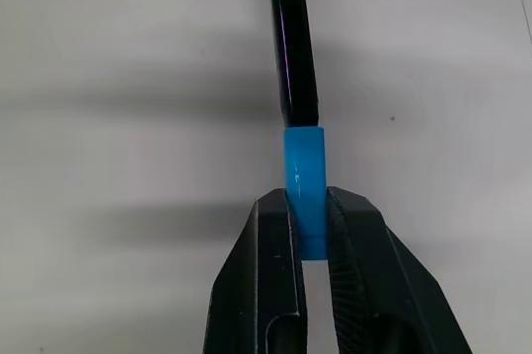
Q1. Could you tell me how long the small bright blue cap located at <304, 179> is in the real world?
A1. 0.032 m

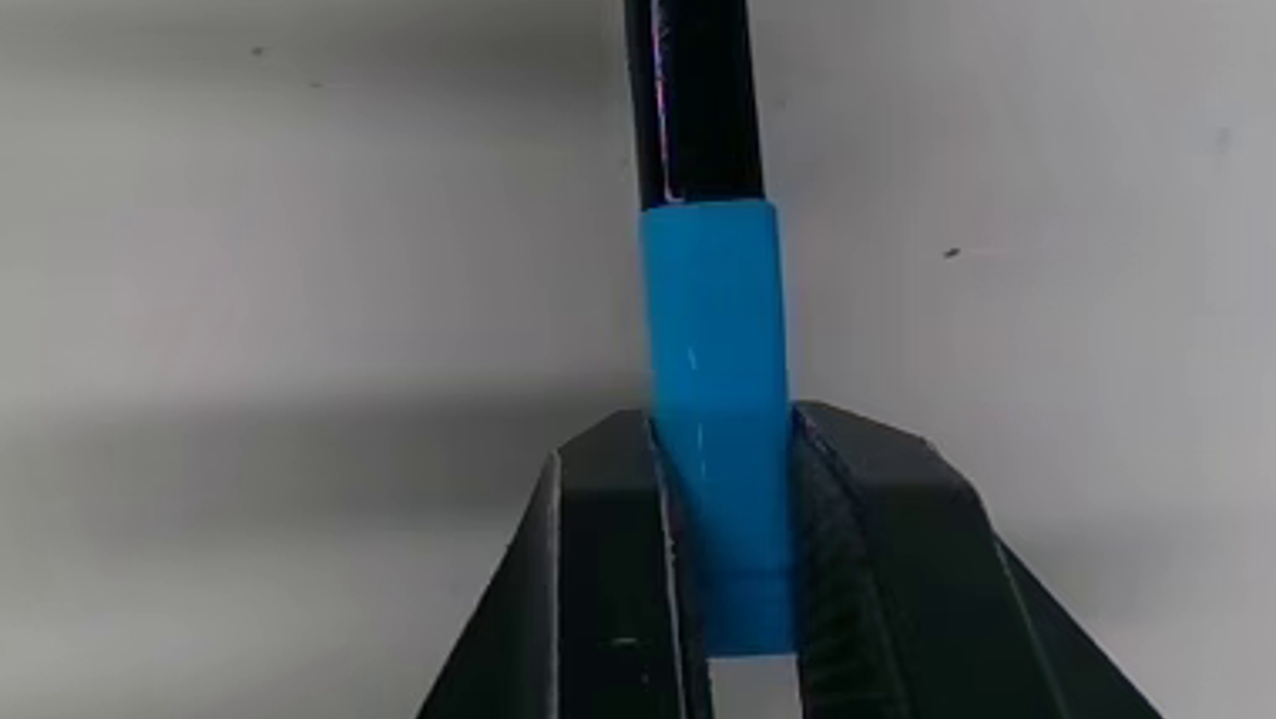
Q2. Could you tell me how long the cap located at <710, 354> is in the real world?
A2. 0.032 m

